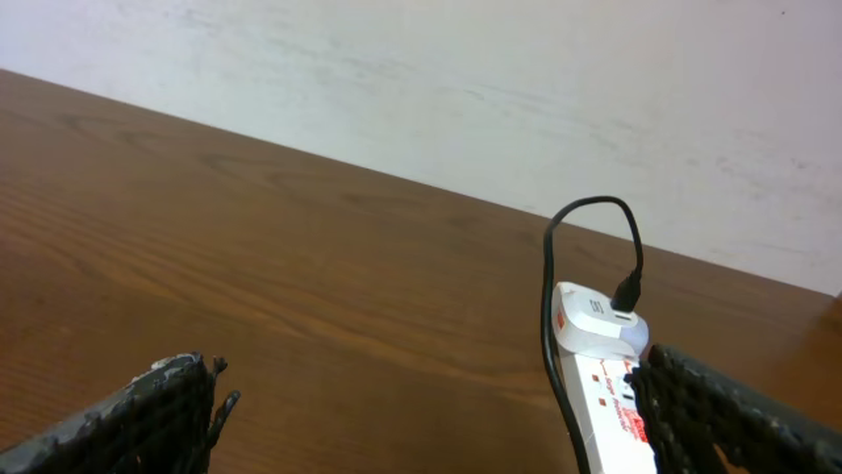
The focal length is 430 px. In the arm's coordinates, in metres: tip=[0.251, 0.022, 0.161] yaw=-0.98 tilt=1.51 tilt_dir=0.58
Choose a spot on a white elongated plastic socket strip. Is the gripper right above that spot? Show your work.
White elongated plastic socket strip: pixel (605, 382)
Going straight down, the gripper lands: below the image
Error right in the image: about 0.171 m
Error up in the image: about 0.161 m
Image right, in the arm's axes = (cos(yaw), sin(yaw)) = (cos(-0.98), sin(-0.98)) = (0.557, -0.830)
Image up, in the arm's axes = (-sin(yaw), cos(yaw)) = (0.830, 0.557)
Move = error right * image right + error up * image up = 0.171 * (0.557, -0.830) + 0.161 * (0.830, 0.557) = (0.229, -0.052) m
Goal = tip + move = (0.251, 0.022) + (0.229, -0.052) = (0.480, -0.030) m
Length of the move = sqrt(0.229^2 + (-0.052)^2) = 0.235 m
Lined up (within 0.02 m)? 0.235 >= 0.02, so no
